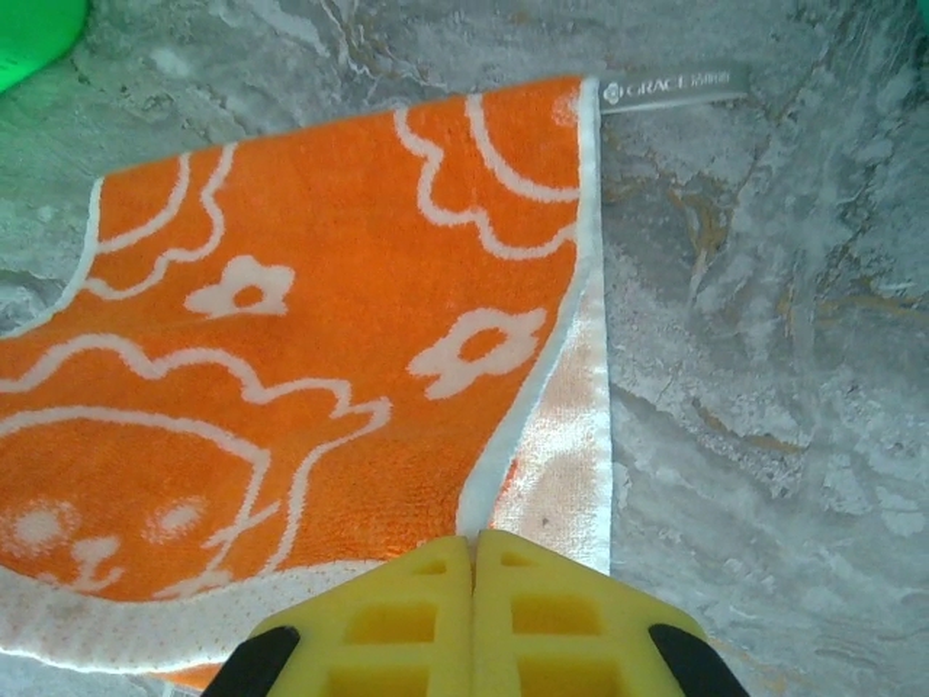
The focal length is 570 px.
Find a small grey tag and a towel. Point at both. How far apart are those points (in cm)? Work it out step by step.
Small grey tag: pixel (701, 83), depth ≈ 22.1 cm
Towel: pixel (317, 356), depth ≈ 21.9 cm
Offset in the image plane ≈ 18.5 cm
Depth offset = 22.1 - 21.9 = 0.2 cm
Distance = √(offset in the image plane² + depth offset²) = √(18.5² + 0.2²) = 18.5 cm
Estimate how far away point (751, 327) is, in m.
0.20
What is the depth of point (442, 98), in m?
0.26
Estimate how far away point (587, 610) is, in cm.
7.0
